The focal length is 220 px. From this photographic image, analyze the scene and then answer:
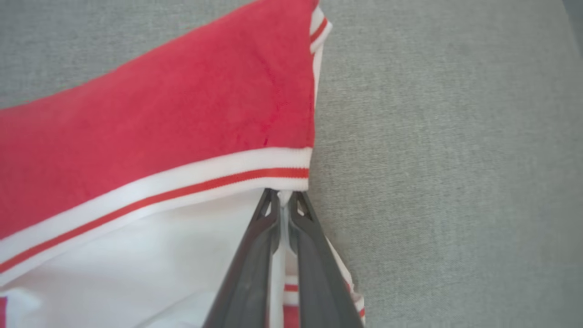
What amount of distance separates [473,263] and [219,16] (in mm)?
215

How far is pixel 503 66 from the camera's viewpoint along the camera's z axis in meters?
0.140

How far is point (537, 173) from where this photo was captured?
13.7 cm

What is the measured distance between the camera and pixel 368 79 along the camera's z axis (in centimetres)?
13.1

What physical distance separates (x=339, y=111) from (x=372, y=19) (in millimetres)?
63

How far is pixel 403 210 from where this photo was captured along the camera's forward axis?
0.426 feet

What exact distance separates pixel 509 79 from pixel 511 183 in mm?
69

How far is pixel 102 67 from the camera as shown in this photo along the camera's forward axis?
12.1 centimetres

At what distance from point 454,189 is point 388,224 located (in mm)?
47

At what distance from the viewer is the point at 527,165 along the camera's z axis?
5.36 inches

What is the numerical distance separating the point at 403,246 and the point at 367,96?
0.298 feet

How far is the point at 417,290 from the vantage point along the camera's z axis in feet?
0.434

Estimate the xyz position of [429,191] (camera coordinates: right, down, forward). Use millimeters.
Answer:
(82, 6, 131)

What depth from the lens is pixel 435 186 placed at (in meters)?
0.131

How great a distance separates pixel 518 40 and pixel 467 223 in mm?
134

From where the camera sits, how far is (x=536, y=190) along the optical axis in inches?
5.37

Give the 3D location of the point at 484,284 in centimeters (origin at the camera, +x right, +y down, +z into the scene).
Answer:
(12.2, 6.6, 13.5)

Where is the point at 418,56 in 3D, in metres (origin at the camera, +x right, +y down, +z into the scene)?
(0.078, -0.077, 0.135)
